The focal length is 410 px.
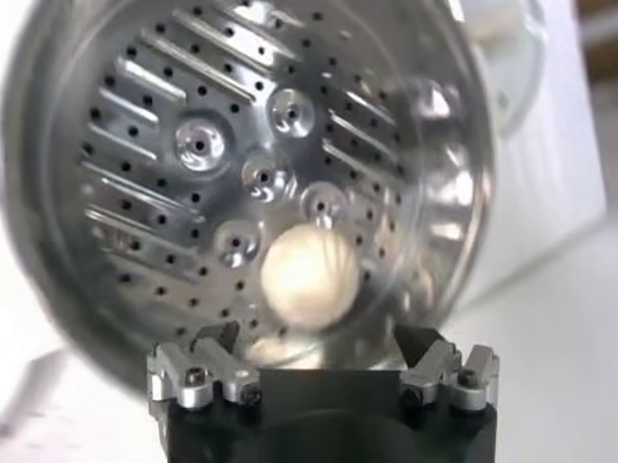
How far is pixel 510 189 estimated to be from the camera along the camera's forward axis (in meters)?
0.614

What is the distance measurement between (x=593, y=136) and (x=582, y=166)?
0.175ft

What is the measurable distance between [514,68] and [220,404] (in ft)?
2.057

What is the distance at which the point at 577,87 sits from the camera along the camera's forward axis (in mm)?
650

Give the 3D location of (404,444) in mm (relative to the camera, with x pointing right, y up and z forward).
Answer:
(29, -64, 125)

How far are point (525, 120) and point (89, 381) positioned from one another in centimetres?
66.0

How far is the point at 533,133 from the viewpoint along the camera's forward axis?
0.621 metres

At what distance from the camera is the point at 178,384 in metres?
0.141

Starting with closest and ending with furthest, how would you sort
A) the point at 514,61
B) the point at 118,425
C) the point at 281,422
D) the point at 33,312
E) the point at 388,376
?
the point at 281,422, the point at 388,376, the point at 33,312, the point at 118,425, the point at 514,61

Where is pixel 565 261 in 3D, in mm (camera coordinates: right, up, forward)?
(333, -38, 541)

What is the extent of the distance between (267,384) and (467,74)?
0.252 metres

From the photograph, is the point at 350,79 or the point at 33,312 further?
the point at 33,312

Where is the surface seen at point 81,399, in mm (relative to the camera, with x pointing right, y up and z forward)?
(-233, -171, 410)

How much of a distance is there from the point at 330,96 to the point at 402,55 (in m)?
0.061

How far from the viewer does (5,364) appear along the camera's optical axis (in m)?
0.373

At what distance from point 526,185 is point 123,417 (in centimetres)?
62.0

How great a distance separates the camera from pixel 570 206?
0.665 m

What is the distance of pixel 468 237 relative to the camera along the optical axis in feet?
1.043

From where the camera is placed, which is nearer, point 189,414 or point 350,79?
point 189,414

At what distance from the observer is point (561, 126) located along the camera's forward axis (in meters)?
0.645

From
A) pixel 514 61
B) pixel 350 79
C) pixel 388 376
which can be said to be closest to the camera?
pixel 388 376

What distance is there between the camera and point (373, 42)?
1.024 feet

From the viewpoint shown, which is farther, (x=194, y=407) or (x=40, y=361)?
(x=40, y=361)
